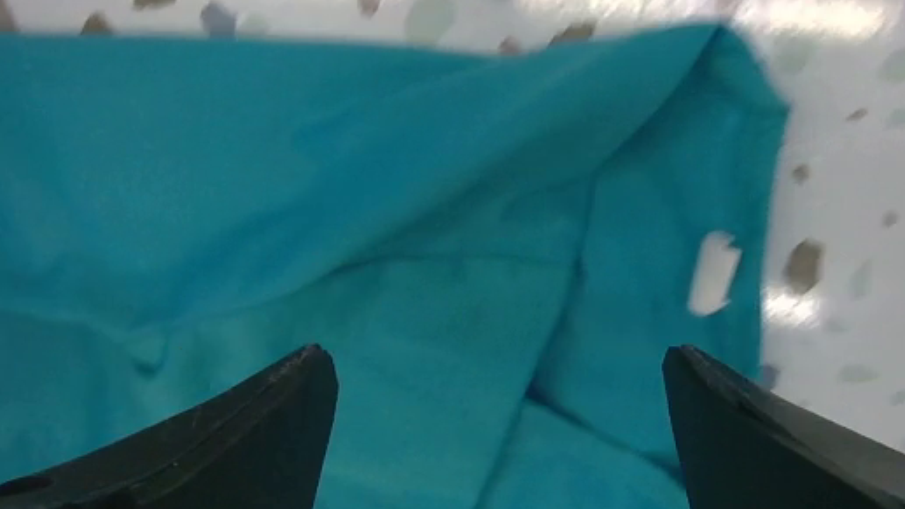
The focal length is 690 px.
### If the gripper moved left, as seen from its wrist camera, would that carry it toward the small white tag seen at (718, 261)?
no

### If the gripper sweeps from the far right of the camera view to the far left, does it pass the small white tag seen at (718, 261) before or after passing its current position?
before

### What sign is the teal fabric seen at (165, 214)'s horizontal offset from centre if leftward counts as positive, positive or negative?
positive

